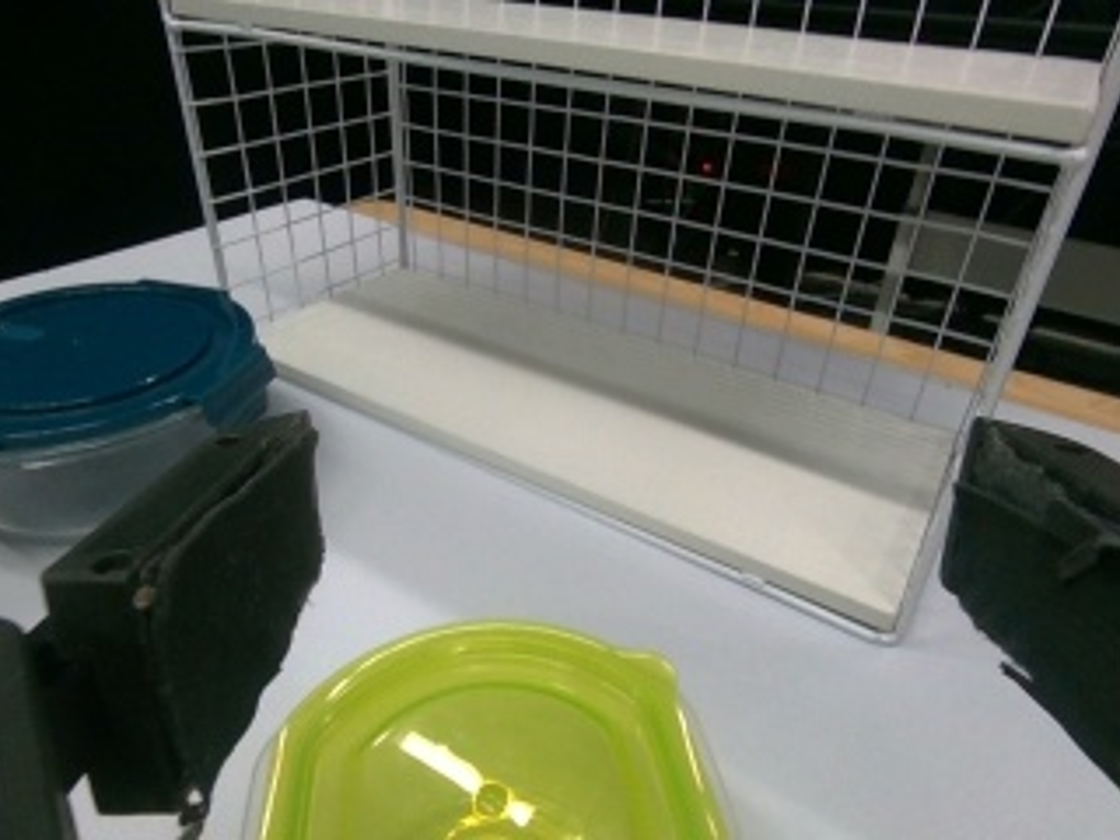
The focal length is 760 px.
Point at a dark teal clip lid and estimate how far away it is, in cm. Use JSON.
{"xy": [61, 393], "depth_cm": 29.6}
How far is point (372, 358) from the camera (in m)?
0.448
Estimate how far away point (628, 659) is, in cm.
20.8
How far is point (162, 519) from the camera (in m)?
0.068
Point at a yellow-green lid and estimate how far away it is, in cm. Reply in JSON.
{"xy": [488, 743], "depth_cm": 18.9}
